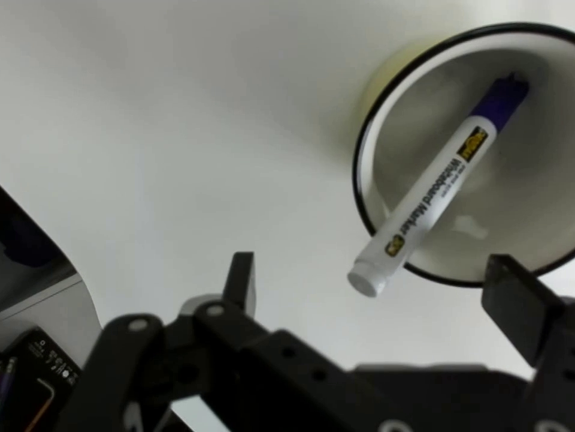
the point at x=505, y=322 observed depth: 146 mm
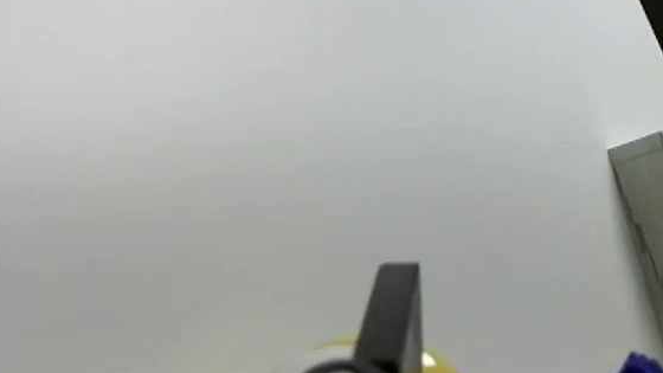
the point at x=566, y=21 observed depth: 480 mm
